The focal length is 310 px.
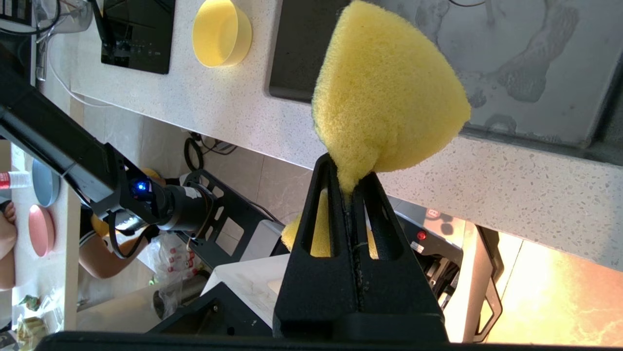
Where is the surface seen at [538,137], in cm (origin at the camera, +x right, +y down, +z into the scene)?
(36.6, -5.9, 51.5)

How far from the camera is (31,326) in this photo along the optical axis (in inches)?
49.03

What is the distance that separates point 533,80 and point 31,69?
1.423 meters

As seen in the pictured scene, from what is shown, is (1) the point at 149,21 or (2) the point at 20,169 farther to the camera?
(2) the point at 20,169

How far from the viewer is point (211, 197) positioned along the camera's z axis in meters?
0.638

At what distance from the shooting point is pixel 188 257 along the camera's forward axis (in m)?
2.018

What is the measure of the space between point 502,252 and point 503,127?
0.769 meters

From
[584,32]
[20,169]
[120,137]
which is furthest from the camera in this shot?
[120,137]

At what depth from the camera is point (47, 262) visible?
1209 millimetres

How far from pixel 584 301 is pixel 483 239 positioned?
408mm

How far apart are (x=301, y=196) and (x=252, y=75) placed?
3.471 feet

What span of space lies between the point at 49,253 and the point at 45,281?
133mm

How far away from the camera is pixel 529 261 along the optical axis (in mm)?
1077

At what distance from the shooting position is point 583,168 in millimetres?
327

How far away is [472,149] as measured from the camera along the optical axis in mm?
375

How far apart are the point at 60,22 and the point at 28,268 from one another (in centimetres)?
106.0

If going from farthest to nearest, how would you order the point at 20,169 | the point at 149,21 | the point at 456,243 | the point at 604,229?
1. the point at 20,169
2. the point at 456,243
3. the point at 149,21
4. the point at 604,229

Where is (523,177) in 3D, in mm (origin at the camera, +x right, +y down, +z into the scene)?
(236, 4, 354)

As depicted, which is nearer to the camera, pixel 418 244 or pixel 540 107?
pixel 540 107

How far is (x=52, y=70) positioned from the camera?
1.045 m

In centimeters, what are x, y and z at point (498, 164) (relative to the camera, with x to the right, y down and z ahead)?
(21.3, -1.1, 36.5)

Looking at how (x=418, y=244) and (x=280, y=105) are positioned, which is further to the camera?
(x=418, y=244)

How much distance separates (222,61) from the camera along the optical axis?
0.567m
